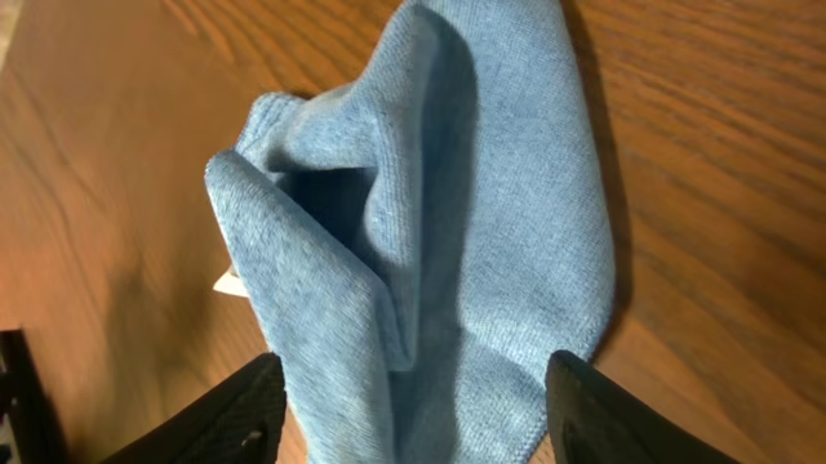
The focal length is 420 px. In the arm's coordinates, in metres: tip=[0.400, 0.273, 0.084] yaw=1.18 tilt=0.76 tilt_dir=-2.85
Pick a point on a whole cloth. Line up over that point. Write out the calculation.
Whole cloth: pixel (405, 187)
Going straight down, the gripper lands at: (522, 342)
Gap right in the picture: about -0.038 m
Gap up in the picture: about 0.063 m
Picture right, in the arm's axes = (cos(yaw), sin(yaw)) = (cos(1.18), sin(1.18)) = (0.381, 0.925)
Picture up, in the arm's axes = (-sin(yaw), cos(yaw)) = (-0.925, 0.381)
Move = gap right * picture right + gap up * picture up = -0.038 * (0.381, 0.925) + 0.063 * (-0.925, 0.381) = (-0.073, -0.011) m
Goal = tip + move = (0.400, 0.273) + (-0.073, -0.011) = (0.327, 0.262) m
Length of the move = sqrt((-0.073)^2 + (-0.011)^2) = 0.074 m
Lined up before moving (within 0.02 m)? 0.074 >= 0.02, so no
